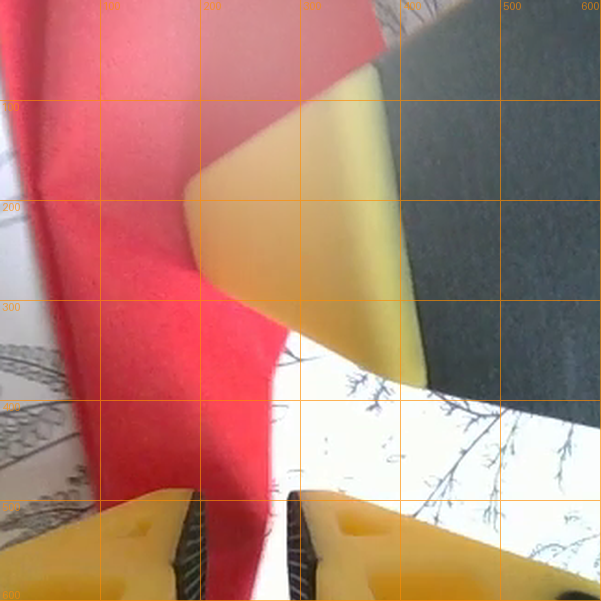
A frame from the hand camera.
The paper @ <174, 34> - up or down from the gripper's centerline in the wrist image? Direction: up.
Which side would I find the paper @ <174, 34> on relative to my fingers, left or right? Left, judging by the image.
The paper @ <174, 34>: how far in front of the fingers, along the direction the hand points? 41 millimetres ahead.
